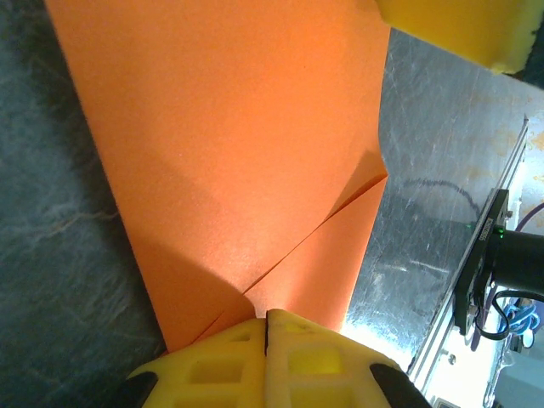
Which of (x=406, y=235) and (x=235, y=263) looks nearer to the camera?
(x=235, y=263)

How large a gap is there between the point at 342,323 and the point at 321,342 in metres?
0.068

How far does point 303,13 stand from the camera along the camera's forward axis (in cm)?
8.1

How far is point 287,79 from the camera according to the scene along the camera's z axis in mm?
83

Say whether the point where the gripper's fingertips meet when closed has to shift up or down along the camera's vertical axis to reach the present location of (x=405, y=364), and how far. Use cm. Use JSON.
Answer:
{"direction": "down", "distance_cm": 7.0}

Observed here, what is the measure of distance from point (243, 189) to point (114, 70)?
0.120 feet

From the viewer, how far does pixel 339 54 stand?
98mm

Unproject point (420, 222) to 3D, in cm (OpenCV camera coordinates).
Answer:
(9.0, 1.0, 19.6)

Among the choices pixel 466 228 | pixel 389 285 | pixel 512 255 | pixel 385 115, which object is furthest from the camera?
pixel 512 255

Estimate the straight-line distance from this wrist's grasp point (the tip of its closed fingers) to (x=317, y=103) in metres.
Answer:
0.064

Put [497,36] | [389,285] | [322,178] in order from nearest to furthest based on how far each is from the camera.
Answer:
[497,36] → [322,178] → [389,285]

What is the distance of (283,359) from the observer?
0.214ft

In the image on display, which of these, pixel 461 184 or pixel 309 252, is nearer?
pixel 309 252

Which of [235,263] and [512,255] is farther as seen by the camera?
[512,255]

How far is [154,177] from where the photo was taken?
0.062m

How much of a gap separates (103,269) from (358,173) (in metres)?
0.087

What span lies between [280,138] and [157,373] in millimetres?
59

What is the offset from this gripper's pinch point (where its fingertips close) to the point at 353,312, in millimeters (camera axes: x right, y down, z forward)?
(36, 12, 51)

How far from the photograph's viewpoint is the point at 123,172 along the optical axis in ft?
0.190

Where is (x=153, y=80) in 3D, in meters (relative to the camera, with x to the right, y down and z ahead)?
(-0.020, -0.022, 0.058)

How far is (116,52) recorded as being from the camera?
52 millimetres

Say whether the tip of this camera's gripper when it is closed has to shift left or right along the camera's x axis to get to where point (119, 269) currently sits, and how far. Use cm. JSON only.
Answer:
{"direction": "left", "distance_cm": 2.9}

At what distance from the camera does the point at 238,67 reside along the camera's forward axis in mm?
71

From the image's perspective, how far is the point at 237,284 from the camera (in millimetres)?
82

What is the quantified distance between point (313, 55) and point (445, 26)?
1.23 inches

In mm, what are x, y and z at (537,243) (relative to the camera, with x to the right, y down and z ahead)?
(270, 39, 332)

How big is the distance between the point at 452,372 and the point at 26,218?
41.5 centimetres
